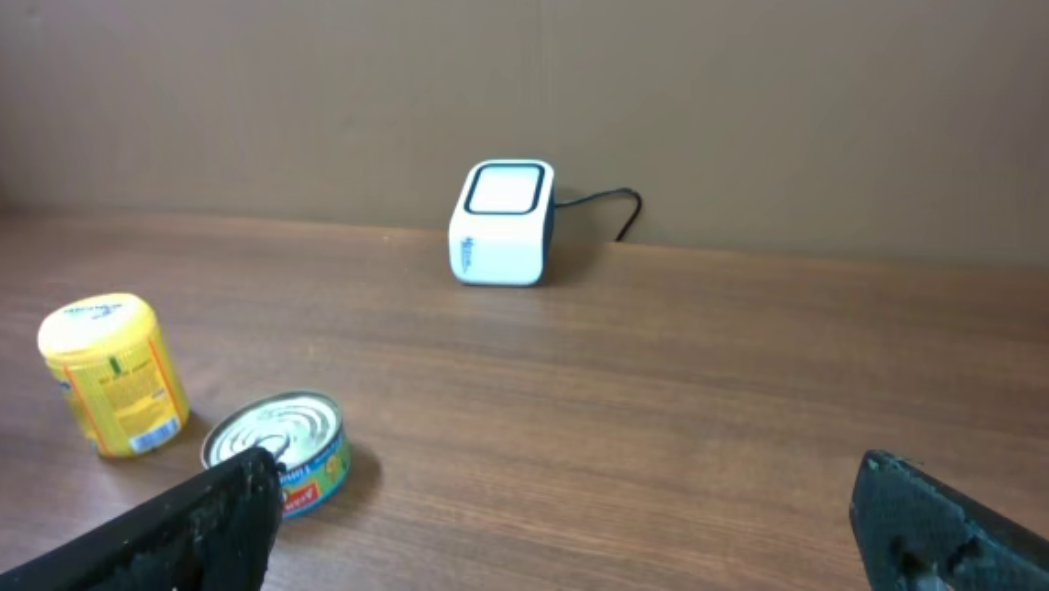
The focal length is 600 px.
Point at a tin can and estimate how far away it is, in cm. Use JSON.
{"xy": [101, 344], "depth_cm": 33.5}
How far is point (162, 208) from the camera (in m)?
0.812
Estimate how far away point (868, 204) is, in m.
0.578
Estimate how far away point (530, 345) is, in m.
0.470
